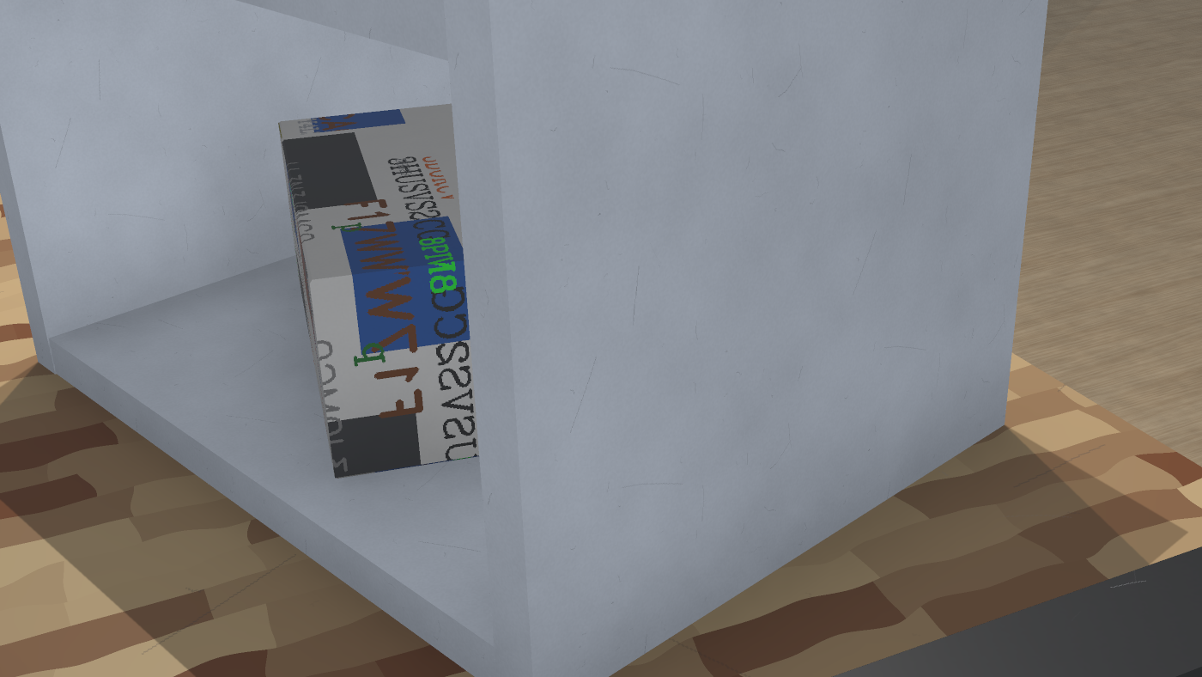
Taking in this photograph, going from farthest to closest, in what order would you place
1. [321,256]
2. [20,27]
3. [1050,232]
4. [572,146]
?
[1050,232] → [20,27] → [321,256] → [572,146]

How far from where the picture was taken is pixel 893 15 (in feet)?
1.22

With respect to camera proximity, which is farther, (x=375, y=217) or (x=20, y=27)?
(x=20, y=27)

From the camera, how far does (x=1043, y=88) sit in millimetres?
3642

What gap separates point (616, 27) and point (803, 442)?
143 mm

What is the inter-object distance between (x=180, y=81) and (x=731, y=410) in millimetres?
270

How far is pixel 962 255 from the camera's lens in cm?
42.9

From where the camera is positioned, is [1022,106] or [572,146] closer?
[572,146]

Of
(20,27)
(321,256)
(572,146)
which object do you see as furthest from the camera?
(20,27)

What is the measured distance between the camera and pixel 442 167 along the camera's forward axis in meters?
0.49

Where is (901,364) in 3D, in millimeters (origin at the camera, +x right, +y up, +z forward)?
(87, -8, 425)

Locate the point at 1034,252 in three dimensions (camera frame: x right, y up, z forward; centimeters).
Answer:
(80.4, 16.0, 272.2)

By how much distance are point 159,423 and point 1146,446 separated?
317 mm

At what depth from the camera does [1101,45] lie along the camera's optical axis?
13.027ft

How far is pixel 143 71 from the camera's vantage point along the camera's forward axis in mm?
523

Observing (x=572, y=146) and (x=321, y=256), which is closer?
(x=572, y=146)

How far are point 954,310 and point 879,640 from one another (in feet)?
0.35

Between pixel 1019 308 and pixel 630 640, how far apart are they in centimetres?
224.8

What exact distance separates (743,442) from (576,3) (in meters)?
0.14

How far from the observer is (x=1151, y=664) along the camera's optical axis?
7.44 inches

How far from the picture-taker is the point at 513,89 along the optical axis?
0.29m

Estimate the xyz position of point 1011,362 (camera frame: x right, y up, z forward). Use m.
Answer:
(0.145, -0.009, 0.519)

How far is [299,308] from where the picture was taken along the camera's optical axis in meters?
0.55
